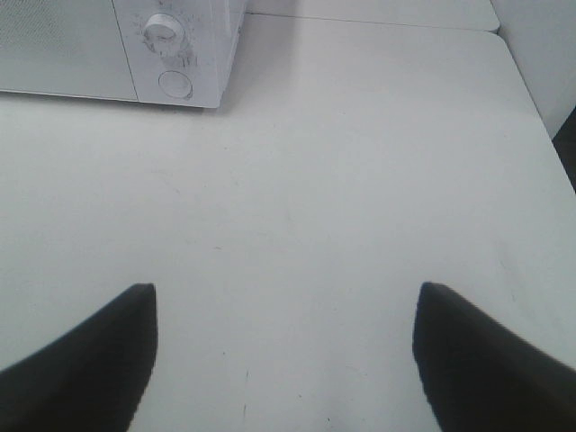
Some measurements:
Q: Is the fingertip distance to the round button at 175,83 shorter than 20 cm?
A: no
